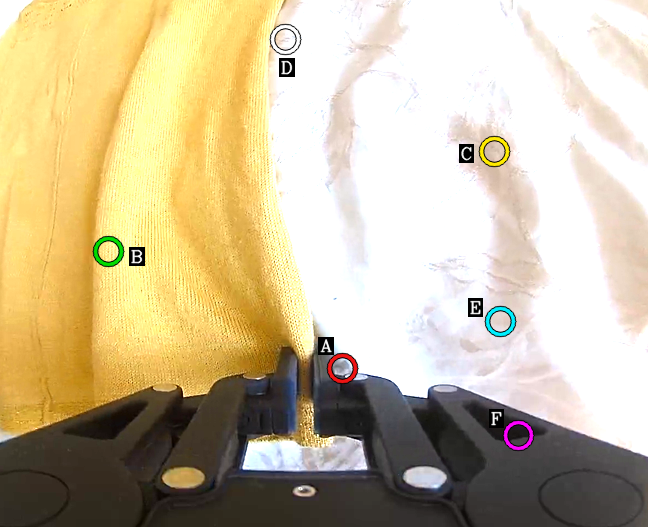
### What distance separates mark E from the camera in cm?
13.3cm

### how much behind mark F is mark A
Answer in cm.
7.5cm

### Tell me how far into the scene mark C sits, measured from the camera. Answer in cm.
14.5cm

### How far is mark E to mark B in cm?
15.5cm

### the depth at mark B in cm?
15.4cm

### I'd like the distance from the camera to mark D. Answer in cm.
19.2cm

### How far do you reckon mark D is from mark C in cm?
12.3cm

